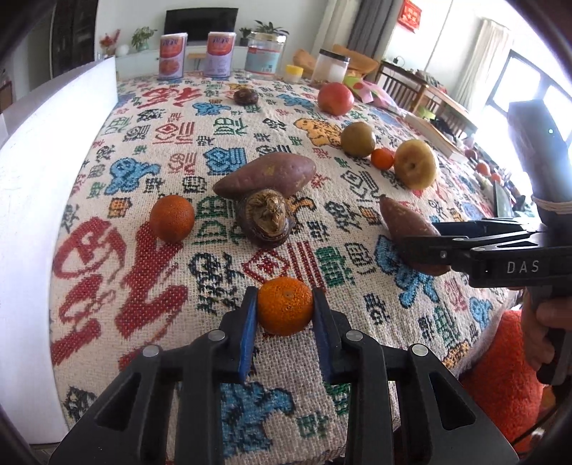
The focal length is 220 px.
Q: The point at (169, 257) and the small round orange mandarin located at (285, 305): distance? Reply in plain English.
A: Approximately 8.5 centimetres.
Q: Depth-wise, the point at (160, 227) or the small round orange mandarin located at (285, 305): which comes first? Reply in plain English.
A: The small round orange mandarin located at (285, 305), it seems.
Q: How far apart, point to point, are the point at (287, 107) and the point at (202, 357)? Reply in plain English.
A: Roughly 38.0 centimetres in a straight line.
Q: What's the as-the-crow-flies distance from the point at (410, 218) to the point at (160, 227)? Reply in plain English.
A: Approximately 19.0 centimetres.
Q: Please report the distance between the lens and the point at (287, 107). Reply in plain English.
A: Close to 33.5 centimetres.
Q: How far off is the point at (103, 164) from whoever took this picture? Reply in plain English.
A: 17.0 centimetres from the camera.
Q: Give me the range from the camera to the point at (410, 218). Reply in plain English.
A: The point at (410, 218) sits about 16.5 centimetres away.
